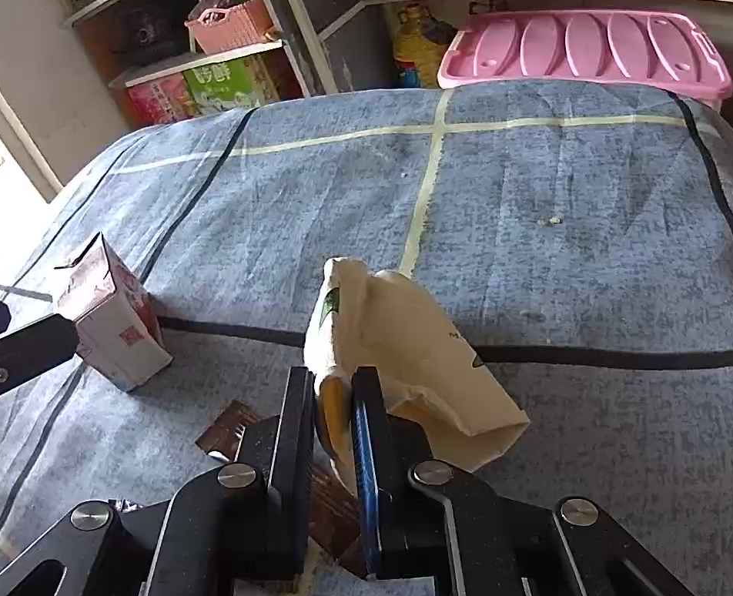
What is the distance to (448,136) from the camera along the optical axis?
27.1cm

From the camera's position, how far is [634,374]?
147 millimetres

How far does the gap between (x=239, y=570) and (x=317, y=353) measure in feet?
0.234

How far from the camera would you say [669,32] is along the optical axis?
2.189ft

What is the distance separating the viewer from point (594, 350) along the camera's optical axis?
0.158 meters

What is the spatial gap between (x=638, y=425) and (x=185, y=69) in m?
1.277

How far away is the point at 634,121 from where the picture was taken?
22.6 centimetres

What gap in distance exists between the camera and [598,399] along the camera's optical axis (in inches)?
5.77

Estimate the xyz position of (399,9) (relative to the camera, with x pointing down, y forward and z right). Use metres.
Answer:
(-0.732, 1.050, 0.099)

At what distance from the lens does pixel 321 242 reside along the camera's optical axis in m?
0.243

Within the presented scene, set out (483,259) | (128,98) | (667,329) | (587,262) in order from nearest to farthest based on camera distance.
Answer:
(667,329)
(587,262)
(483,259)
(128,98)

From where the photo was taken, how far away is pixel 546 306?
0.176 m

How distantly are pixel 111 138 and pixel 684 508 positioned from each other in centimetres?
150.9

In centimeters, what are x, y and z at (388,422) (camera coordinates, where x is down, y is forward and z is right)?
(2.6, 9.8, 0.5)

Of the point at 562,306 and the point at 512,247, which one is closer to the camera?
the point at 562,306

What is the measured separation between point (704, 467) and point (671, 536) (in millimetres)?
25

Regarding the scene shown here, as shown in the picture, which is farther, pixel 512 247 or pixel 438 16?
pixel 438 16

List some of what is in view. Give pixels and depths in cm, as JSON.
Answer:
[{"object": "crumpled cream paper bag", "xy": [408, 356], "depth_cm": 13.8}]
